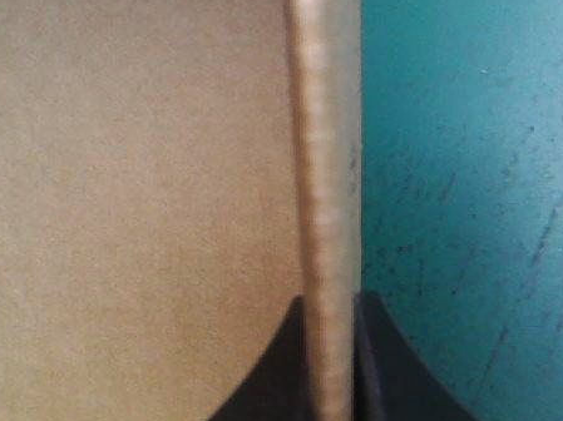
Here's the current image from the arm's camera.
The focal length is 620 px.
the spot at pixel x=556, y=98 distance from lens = 277 millimeters
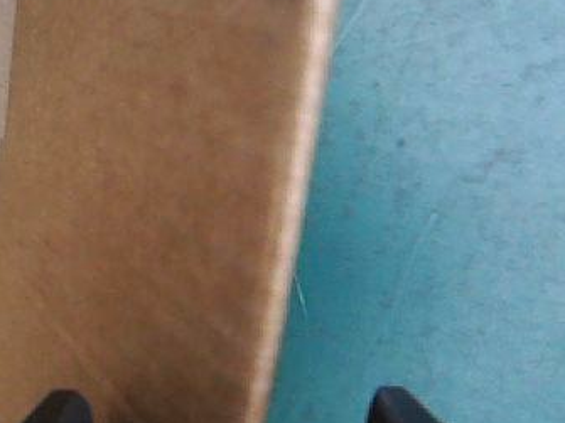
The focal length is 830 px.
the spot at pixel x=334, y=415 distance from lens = 205 millimeters
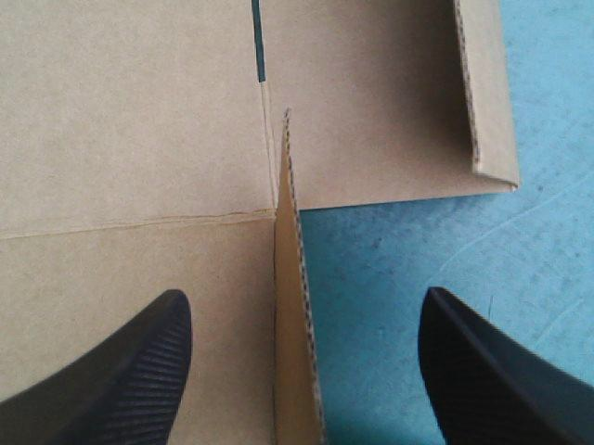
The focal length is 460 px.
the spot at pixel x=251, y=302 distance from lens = 205 millimeters
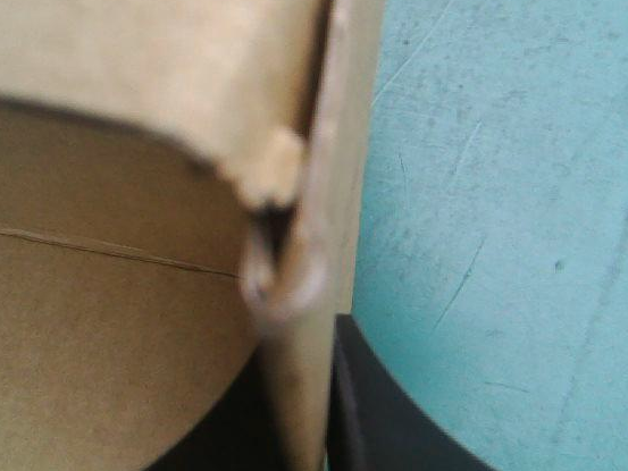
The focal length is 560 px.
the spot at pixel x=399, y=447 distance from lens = 74 millimeters
